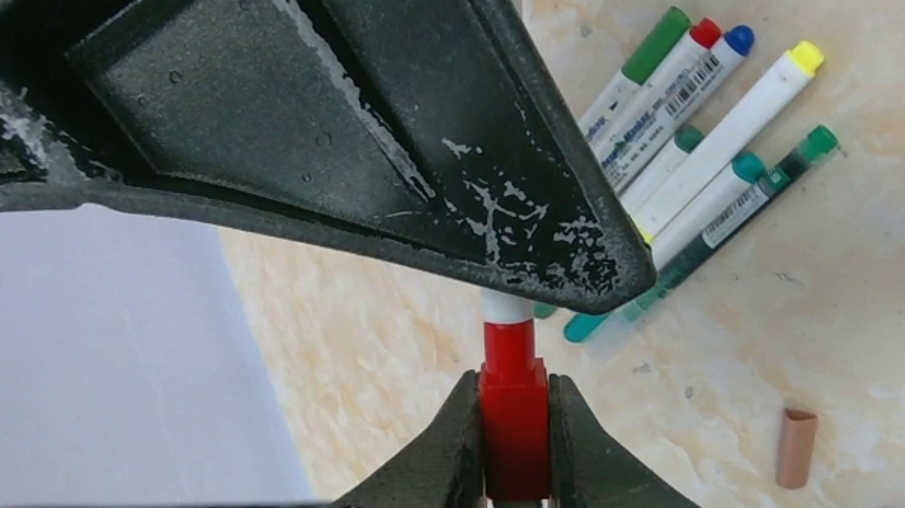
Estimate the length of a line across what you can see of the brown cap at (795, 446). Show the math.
Real span ≈ 3.2 cm
Edge pixels: (788, 489), (802, 410)
Span in pixels = √((802 − 788)² + (489 − 410)²) = 80 px
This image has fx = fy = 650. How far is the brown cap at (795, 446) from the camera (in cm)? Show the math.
Depth = focal length × real span / span in pixels = 650 × 3.2 / 80 = 26.0 cm
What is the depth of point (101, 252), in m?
0.556
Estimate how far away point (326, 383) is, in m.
0.517
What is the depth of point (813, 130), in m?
0.223
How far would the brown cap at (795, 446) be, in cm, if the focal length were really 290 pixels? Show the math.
Depth = focal length × real span / span in pixels = 290 × 3.2 / 80 = 11.6 cm
